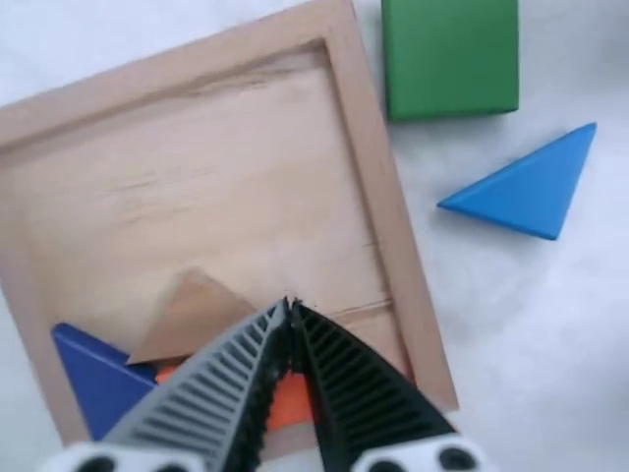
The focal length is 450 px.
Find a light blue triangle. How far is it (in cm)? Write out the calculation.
Location: (525, 197)
Endpoints: (515, 161), (556, 238)
Apparent size = sqrt((556 - 515)^2 + (238 - 161)^2) = 87 px
Physical size: about 2.2 cm
Depth = focal length * physical size / apparent size = 450 * 2.2 / 87 = 11.4 cm
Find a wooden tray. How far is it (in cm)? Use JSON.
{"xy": [228, 154], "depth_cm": 11.9}
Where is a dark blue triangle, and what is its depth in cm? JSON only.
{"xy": [108, 385], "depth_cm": 12.4}
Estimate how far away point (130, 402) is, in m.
0.125
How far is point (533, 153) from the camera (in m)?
0.114
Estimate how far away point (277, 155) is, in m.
0.119
